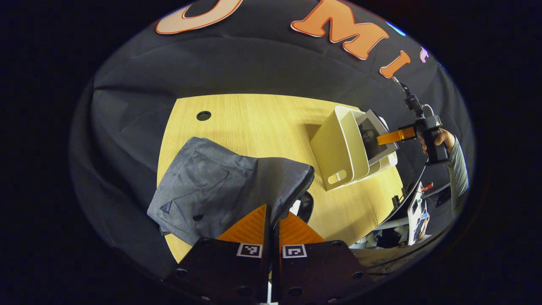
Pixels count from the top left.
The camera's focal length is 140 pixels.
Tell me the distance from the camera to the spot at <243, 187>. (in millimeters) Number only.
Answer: 344
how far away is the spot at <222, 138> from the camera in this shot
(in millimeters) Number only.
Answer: 444
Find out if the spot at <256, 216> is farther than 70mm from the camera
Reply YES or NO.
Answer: YES
